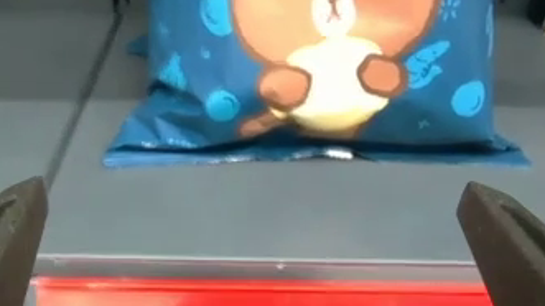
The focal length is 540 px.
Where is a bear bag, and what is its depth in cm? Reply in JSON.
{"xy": [312, 32], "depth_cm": 21.3}
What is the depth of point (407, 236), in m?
0.22
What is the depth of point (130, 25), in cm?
37.7
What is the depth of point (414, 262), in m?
0.20
